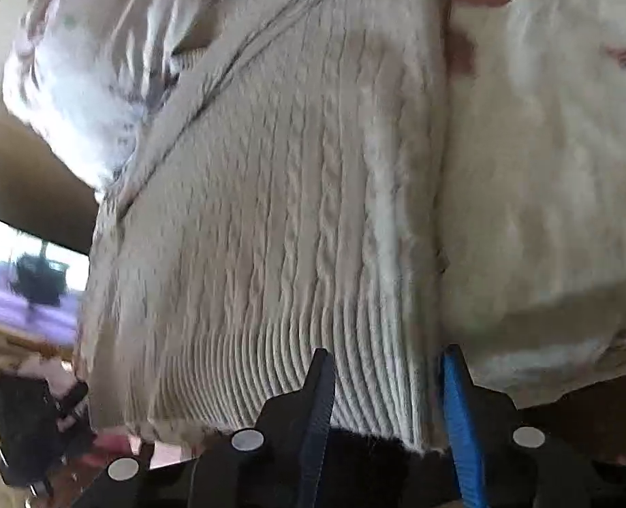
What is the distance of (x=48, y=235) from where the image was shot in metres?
1.067

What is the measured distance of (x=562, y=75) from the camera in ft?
0.340

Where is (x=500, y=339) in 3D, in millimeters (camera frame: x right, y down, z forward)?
(50, 23, 103)

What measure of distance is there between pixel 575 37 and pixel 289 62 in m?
0.184

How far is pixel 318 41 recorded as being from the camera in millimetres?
229

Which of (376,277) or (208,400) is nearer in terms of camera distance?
(376,277)

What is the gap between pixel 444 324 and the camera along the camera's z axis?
111mm

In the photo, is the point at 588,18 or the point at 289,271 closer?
the point at 588,18

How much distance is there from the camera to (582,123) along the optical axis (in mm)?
95

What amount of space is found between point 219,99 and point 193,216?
0.120 m

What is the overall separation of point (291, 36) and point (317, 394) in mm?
256

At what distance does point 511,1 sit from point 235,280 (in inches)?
6.92

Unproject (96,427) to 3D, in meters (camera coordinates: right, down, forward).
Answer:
(-0.239, 0.180, 0.379)

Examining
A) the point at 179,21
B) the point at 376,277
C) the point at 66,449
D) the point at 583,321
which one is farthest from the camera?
the point at 179,21

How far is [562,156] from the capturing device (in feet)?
0.321

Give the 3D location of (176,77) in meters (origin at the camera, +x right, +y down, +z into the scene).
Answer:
(-0.208, -0.252, 0.554)

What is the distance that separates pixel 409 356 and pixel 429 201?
0.154ft

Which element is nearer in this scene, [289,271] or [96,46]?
[289,271]

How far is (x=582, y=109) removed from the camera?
0.096 m

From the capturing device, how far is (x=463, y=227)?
114 mm

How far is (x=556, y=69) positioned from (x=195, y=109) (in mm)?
360

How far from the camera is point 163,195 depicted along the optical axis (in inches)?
15.52

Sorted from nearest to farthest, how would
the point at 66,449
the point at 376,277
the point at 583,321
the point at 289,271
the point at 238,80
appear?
the point at 583,321 < the point at 376,277 < the point at 289,271 < the point at 238,80 < the point at 66,449
